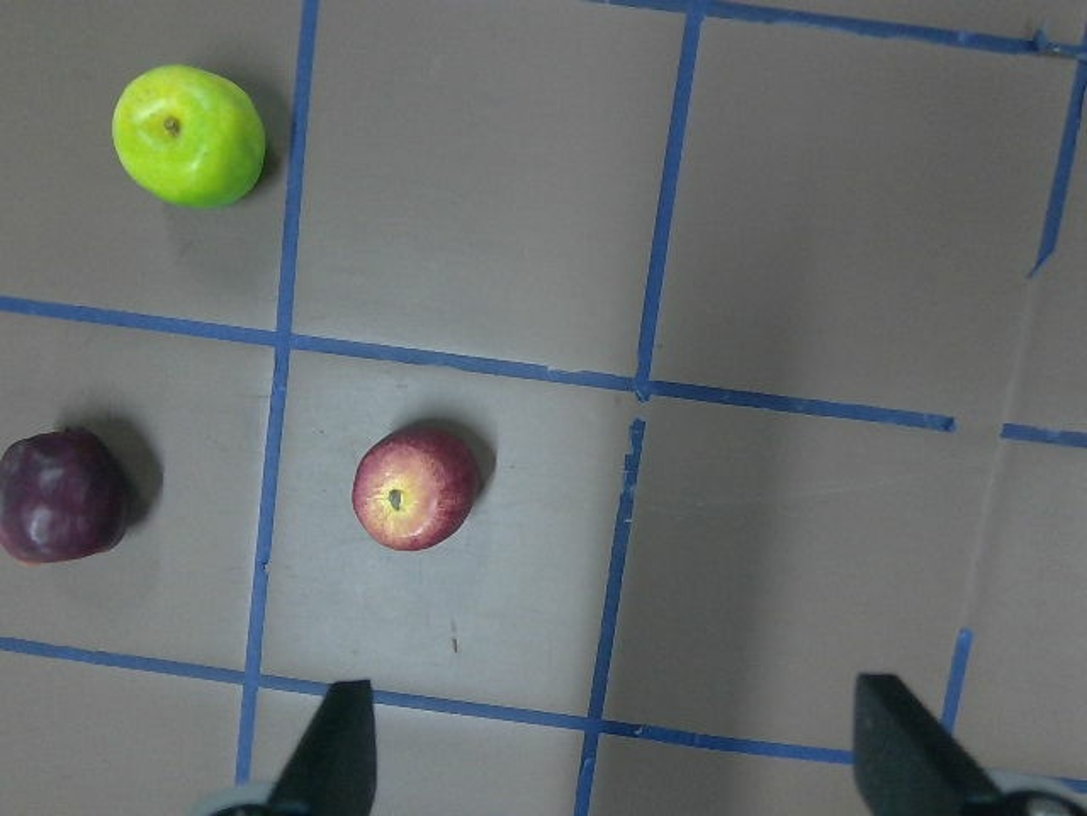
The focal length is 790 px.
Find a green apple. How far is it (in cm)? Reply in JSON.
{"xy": [189, 133], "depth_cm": 44.2}
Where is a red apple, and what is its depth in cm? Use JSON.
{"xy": [415, 490], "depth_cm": 46.9}
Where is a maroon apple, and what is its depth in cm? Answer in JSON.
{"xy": [60, 497], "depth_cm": 47.5}
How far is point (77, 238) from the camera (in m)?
0.517
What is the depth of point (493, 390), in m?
0.520
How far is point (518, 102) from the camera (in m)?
0.496
